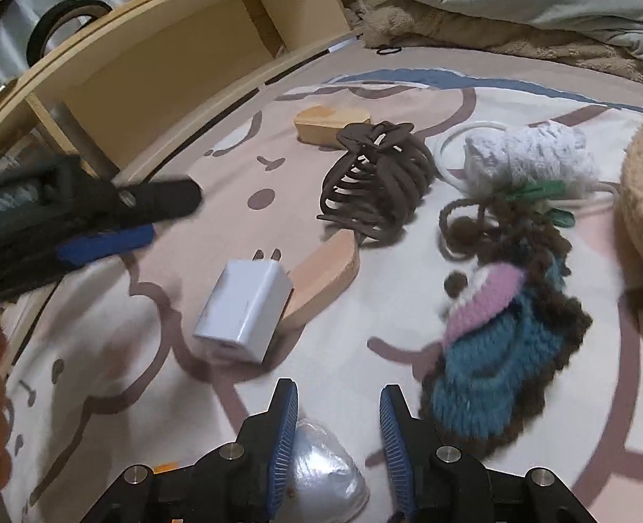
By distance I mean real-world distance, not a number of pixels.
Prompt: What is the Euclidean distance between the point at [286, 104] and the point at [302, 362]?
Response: Close to 30.9 cm.

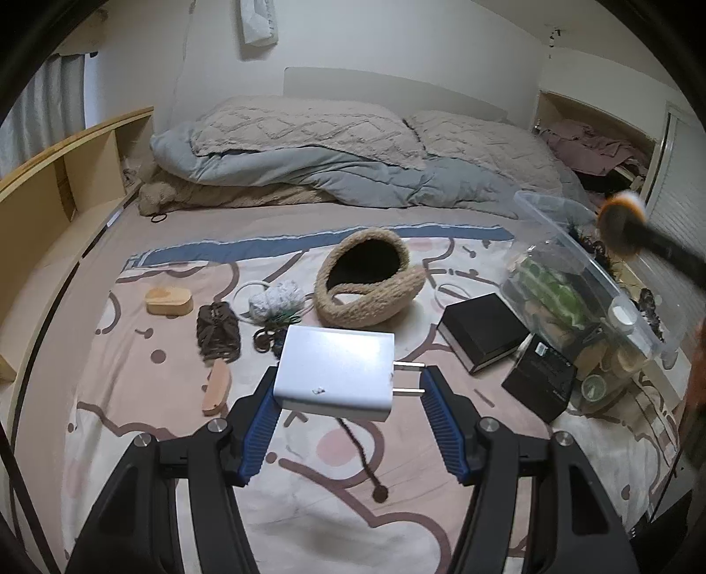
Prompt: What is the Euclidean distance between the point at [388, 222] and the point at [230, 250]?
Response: Close to 38.5 cm.

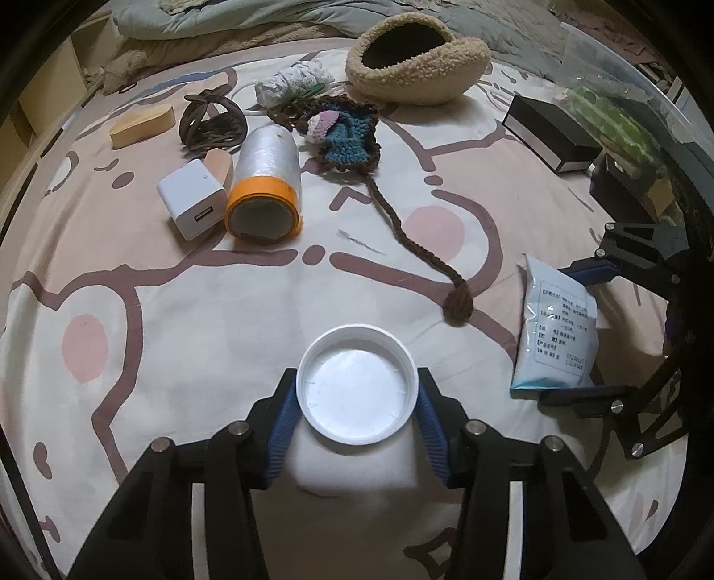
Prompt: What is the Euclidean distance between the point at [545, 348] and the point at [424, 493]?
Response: Close to 9.9 cm.

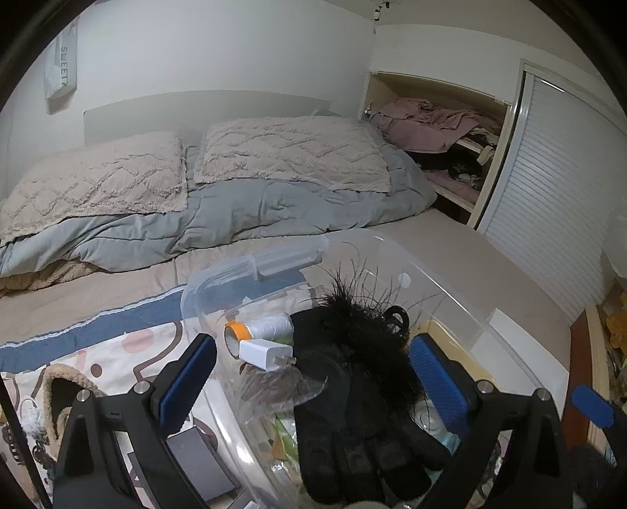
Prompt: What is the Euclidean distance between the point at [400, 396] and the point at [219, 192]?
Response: Close to 59.5 cm.

